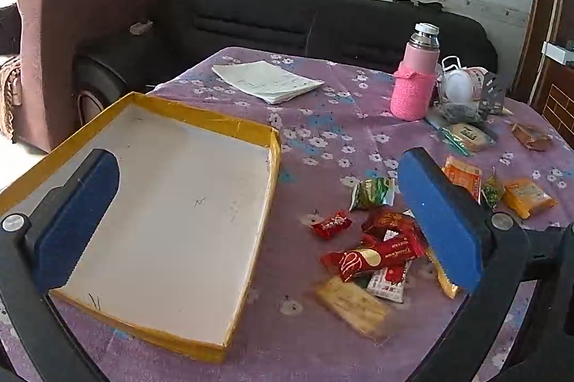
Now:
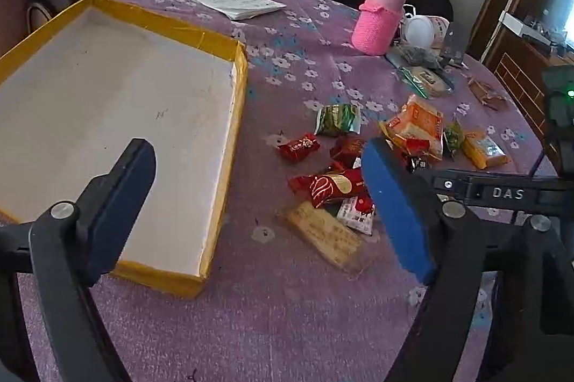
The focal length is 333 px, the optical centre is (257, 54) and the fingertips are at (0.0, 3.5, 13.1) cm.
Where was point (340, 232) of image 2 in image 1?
[368, 303]
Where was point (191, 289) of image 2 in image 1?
[216, 356]
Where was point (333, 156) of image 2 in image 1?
[365, 230]
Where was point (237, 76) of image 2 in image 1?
[272, 160]
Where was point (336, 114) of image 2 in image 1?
[369, 189]
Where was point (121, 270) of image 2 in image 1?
[151, 338]
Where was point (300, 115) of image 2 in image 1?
[336, 192]
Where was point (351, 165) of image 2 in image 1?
[382, 237]
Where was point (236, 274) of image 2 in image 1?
[263, 344]
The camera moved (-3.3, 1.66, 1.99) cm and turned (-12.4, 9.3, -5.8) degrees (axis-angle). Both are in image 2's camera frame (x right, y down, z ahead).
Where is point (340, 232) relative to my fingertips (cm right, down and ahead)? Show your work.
Same point in image 1: (368, 303)
Lens distortion: too large to triangulate
Depth ~ 24.2 cm
Right of the camera ~ 6.9 cm
Down from the camera ~ 14.8 cm
From the fingertips = (right, down, depth) - fingertips = (6.9, 14.8, 24.2) - (0.0, 3.5, 13.1) = (6.9, 11.3, 11.1) cm
Would the fingertips close on that exact spot? no
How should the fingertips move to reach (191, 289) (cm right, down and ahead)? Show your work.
Same point in image 1: (216, 356)
Lens distortion: too large to triangulate
Depth ~ 15.9 cm
Right of the camera ~ -3.9 cm
Down from the camera ~ 14.0 cm
From the fingertips = (right, down, depth) - fingertips = (-3.9, 14.0, 15.9) - (0.0, 3.5, 13.1) = (-3.9, 10.5, 2.8) cm
Would the fingertips close on that exact spot? no
